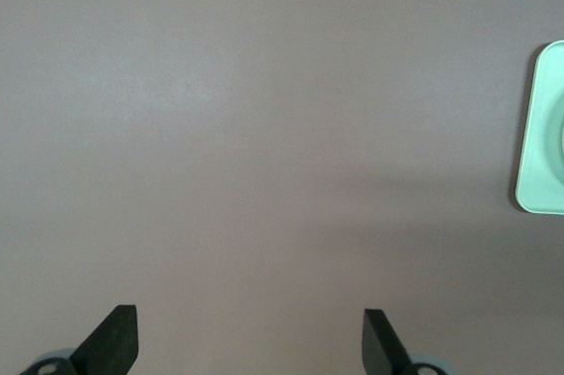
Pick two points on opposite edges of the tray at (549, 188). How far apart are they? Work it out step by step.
True size ≈ 26.4 cm
Edges: (551, 43), (551, 213)
Size in pixels = 213 − 43 = 170 px
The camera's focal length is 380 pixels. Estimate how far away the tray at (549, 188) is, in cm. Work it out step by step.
Distance = focal length × true size / size in pixels = 380 × 26.4 / 170 = 59.0 cm
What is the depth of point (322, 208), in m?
0.617
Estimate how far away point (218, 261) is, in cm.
63.1
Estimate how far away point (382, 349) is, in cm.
12.0
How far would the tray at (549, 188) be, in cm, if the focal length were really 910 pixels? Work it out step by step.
Distance = focal length × true size / size in pixels = 910 × 26.4 / 170 = 141.3 cm
